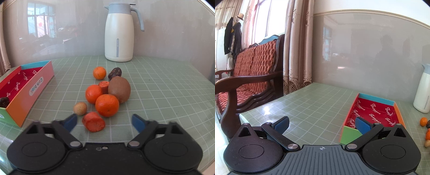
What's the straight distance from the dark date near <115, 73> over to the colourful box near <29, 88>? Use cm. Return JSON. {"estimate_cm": 22.9}
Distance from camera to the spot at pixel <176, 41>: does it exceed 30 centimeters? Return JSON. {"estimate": true}
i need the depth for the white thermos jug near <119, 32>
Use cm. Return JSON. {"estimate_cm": 34.0}
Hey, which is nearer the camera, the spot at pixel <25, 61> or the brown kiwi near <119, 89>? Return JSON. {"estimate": "brown kiwi near <119, 89>"}
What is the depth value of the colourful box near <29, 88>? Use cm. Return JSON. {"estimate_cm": 18.8}
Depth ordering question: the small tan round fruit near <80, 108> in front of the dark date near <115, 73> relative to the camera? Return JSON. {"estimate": true}
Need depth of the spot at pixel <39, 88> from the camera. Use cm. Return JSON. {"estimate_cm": 23.5}
